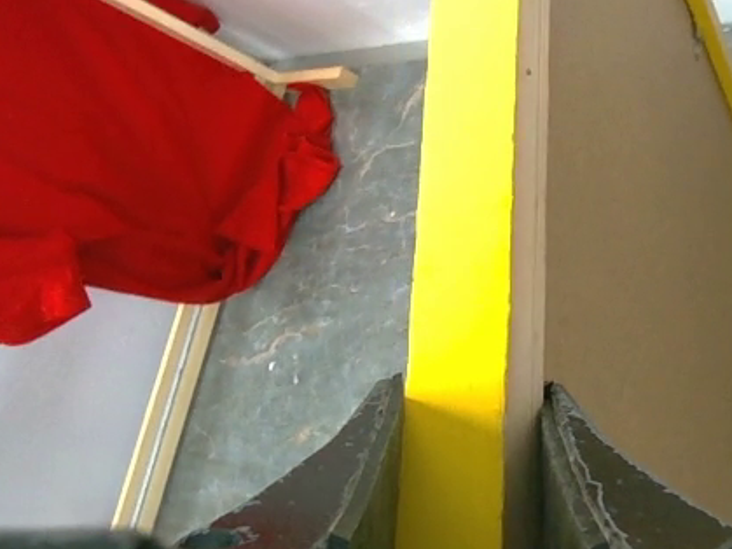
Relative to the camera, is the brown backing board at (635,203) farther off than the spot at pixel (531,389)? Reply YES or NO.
YES

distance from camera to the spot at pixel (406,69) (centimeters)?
Around 73.0 cm

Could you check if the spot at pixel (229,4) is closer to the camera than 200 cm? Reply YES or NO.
YES

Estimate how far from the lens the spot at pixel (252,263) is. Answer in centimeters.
Around 81.9 cm

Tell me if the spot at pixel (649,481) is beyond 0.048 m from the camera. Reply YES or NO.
YES

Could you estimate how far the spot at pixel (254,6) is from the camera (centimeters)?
Around 80.3 cm

